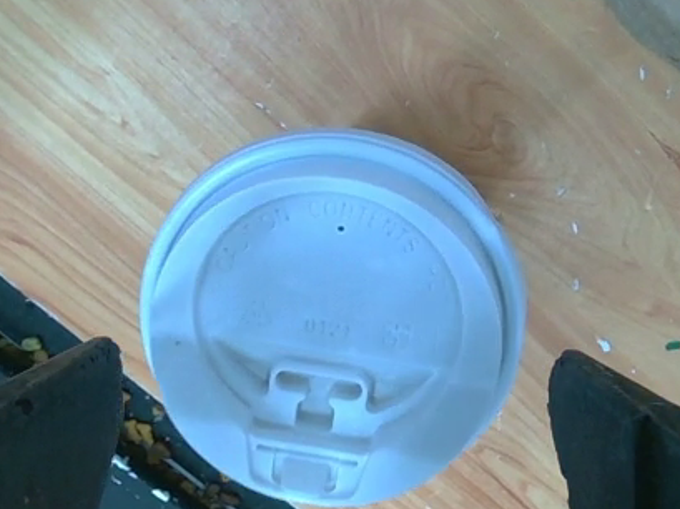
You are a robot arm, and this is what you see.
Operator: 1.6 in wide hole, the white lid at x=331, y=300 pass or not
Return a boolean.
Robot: False
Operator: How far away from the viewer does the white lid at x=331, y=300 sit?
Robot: 6.0 in
